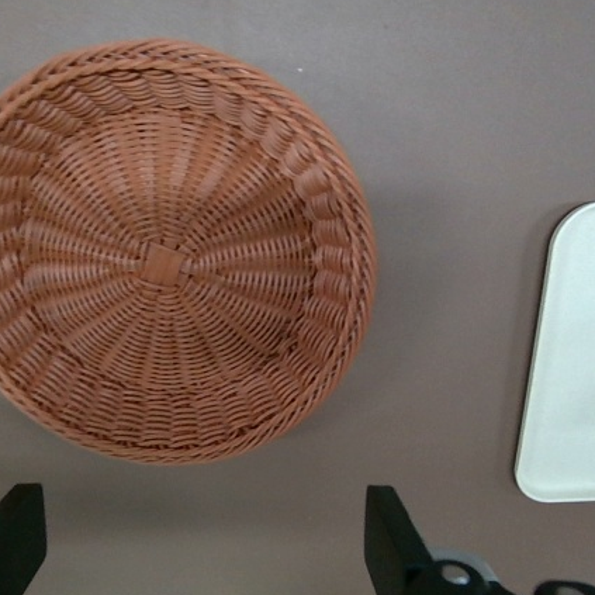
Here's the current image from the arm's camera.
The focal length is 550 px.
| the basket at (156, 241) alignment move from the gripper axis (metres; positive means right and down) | -0.05, -0.07 |
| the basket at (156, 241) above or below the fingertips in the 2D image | above |
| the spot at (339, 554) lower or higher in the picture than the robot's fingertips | lower |
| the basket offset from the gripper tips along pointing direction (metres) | 0.25 |
